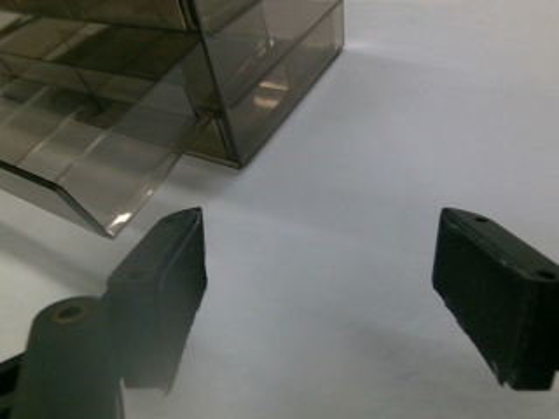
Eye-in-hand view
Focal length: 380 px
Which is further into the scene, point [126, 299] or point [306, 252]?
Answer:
point [306, 252]
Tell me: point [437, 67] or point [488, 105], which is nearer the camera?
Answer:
point [488, 105]
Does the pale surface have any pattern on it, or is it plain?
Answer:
Plain, with soft shadows
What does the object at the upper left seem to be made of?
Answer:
It seems to be made of see-through, smoky-tinted plastic.
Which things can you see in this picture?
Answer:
There is a small tinted drawer unit with one drawer pulled open on a pale surface, along with the dark fingers of a gripper.
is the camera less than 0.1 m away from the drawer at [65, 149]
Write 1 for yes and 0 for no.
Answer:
0
